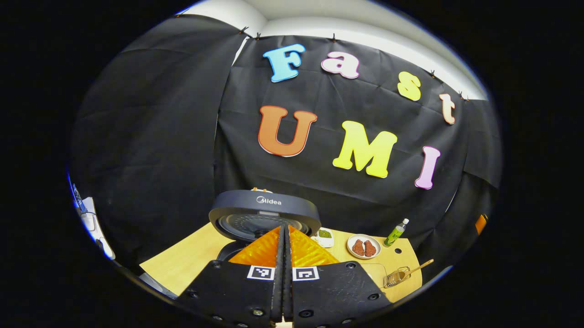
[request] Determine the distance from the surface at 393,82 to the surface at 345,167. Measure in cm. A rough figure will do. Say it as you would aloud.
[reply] sixty-eight centimetres
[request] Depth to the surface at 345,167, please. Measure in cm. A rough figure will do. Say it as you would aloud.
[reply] seventy-two centimetres
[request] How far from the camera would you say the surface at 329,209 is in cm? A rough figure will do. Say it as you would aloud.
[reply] seventy-seven centimetres
